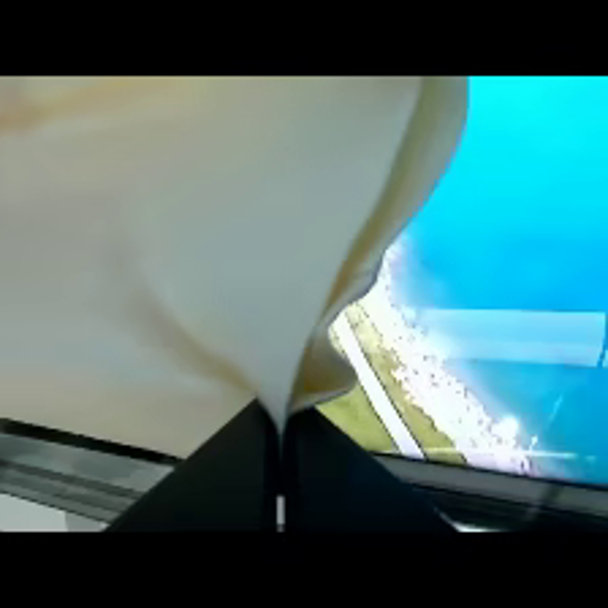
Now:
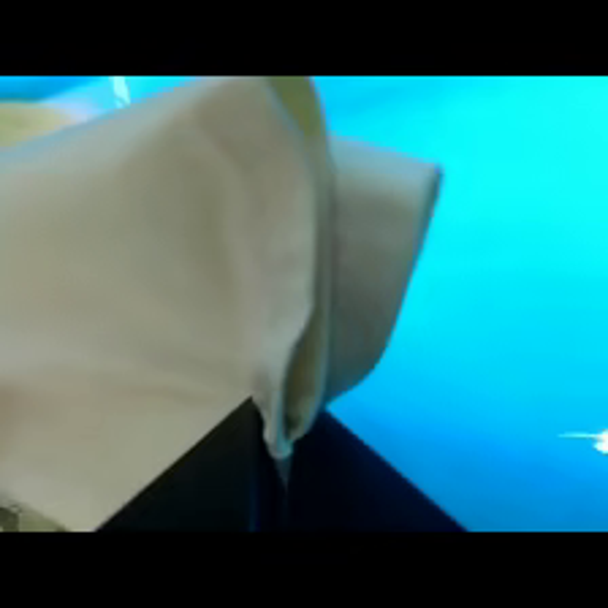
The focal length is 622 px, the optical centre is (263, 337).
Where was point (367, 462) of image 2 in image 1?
on the gripper
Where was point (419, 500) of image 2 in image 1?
on the gripper
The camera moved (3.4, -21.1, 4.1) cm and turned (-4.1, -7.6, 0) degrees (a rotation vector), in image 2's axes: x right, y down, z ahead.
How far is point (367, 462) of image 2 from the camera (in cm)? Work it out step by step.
In image 1: it moves with the camera, so can't triangulate
Depth by eye: about 12.2 cm
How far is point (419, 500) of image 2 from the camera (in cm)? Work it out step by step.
In image 1: it moves with the camera, so can't triangulate
Depth by eye: about 10.6 cm
